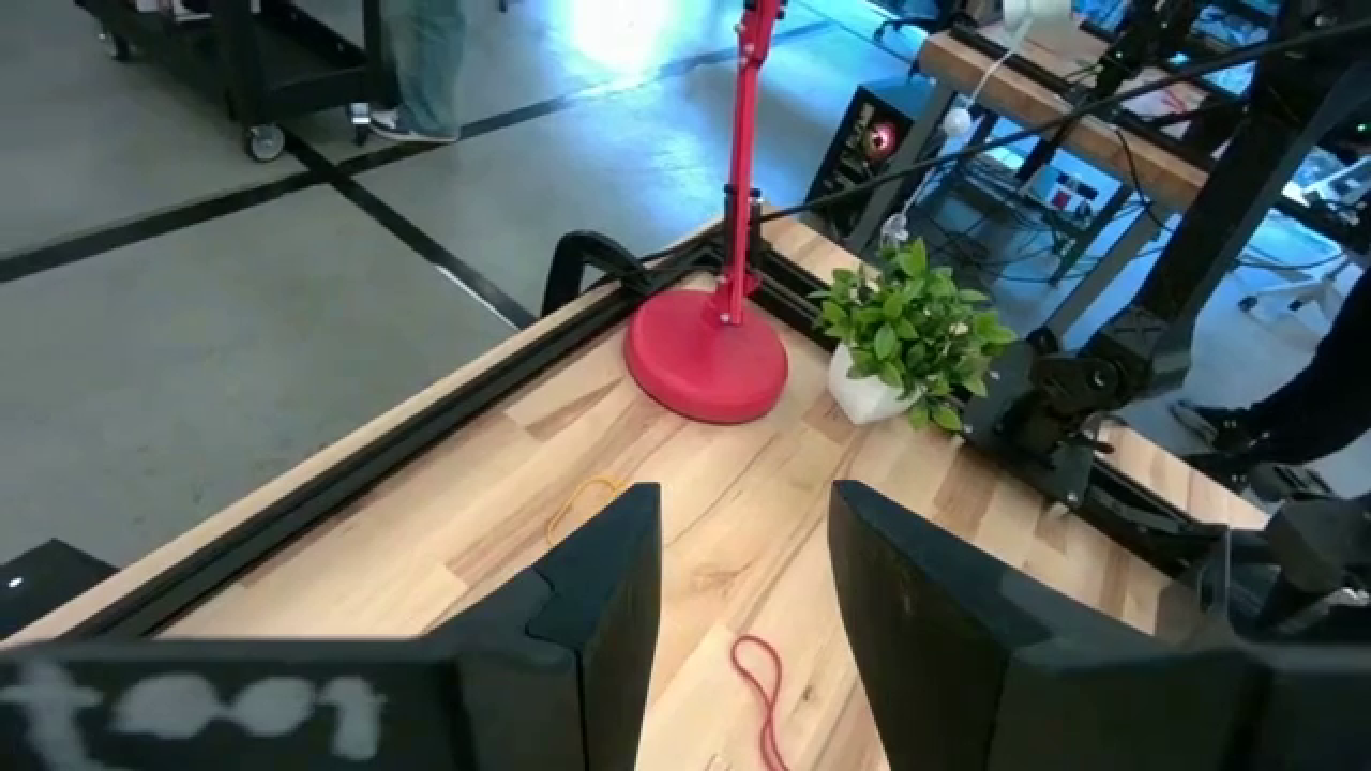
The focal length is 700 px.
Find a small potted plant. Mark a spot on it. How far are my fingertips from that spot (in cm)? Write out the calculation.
Where the fingertips would meet: pixel (754, 513), depth ≈ 11.0 cm
Small potted plant: pixel (915, 328), depth ≈ 54.5 cm
Forward = object depth - fingertip depth = 54.5 - 11.0 = 43.5 cm
Right of the fingertips ≈ 16.7 cm
Down from the fingertips ≈ -6.9 cm
Distance = √(forward² + right² + down²) = √(43.5² + 16.7² + (-6.9)²) = 47.1 cm
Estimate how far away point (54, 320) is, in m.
1.45
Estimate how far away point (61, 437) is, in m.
1.29
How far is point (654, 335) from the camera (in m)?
0.60
